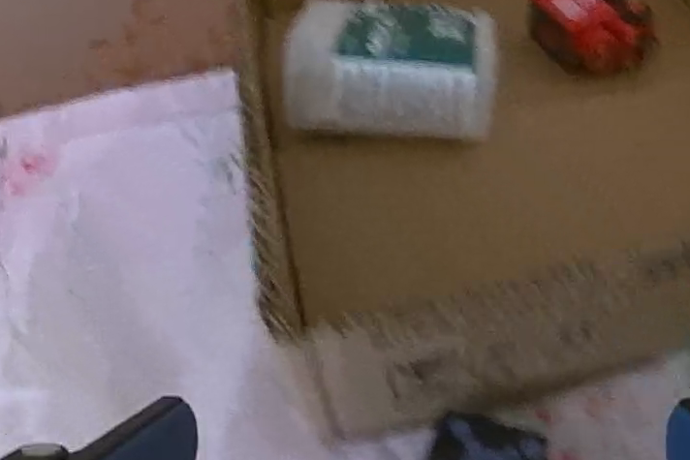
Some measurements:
### Panning which way, left or right, would carry the red toy car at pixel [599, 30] out of view before it ever reaches the centre?
left

### Suppose a robot must pull the red toy car, not push it, so it ends up further off-centre in the image. Which side of the red toy car should the gripper hold, left or right?
right

